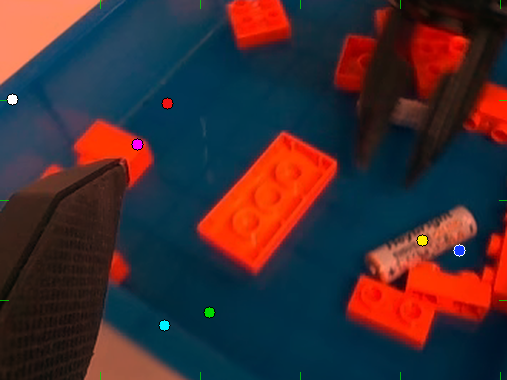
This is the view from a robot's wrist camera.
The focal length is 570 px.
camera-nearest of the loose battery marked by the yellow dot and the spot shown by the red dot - the loose battery marked by the yellow dot
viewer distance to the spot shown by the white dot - 222 millimeters
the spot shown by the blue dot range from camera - 227 millimeters
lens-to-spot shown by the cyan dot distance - 165 millimeters
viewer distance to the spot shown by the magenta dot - 254 millimeters
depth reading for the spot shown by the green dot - 223 millimeters
